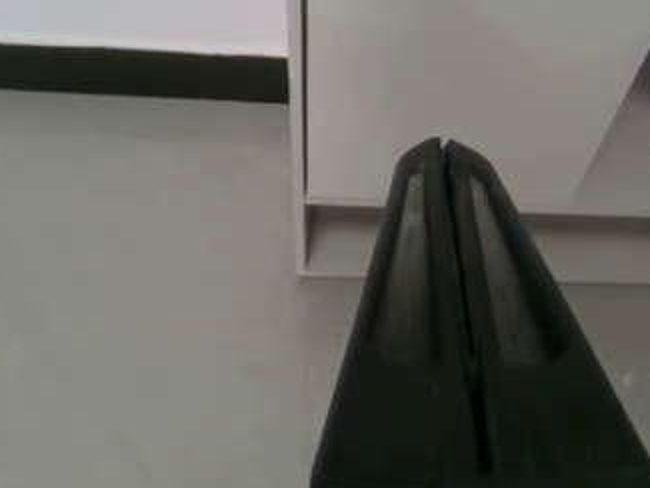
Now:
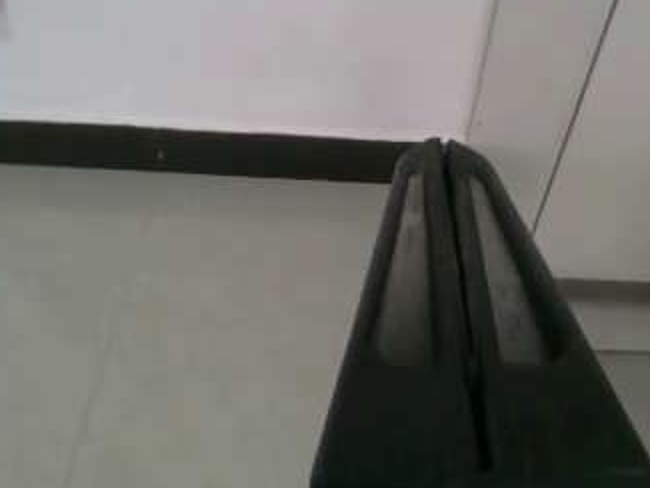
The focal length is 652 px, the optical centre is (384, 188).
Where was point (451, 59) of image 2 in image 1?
out of view
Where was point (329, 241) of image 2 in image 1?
[153, 160]
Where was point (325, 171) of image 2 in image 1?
[158, 87]
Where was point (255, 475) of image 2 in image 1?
[28, 396]
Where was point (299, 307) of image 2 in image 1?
[108, 228]
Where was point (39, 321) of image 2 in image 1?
out of view
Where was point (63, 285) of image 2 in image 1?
out of view
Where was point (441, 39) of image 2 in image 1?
out of view
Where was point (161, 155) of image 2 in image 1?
out of view
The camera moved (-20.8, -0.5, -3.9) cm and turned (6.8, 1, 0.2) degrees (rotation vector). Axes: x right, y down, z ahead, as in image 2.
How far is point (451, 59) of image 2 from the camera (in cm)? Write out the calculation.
Same point in image 1: out of view, so can't triangulate
Estimated depth ≈ 73.2 cm
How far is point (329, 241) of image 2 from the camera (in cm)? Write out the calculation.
Same point in image 1: (153, 160)
Lens distortion: small
Without the rotation = (153, 160) rotated by (-6.8, -1, -0.2) degrees = (140, 238)
Shift in x = 140 − 329 = -189 px
Pixels from centre = 140 − 384 = -244 px
Depth = (focal length × move right − pixels from centre × move ahead) ÷ shift = (652 × (-20.8) − (-244) × (-3.9)) ÷ (-189) = (-13561.6 − 951.6) ÷ (-189) = -14513.2 ÷ (-189) = 76.8 cm
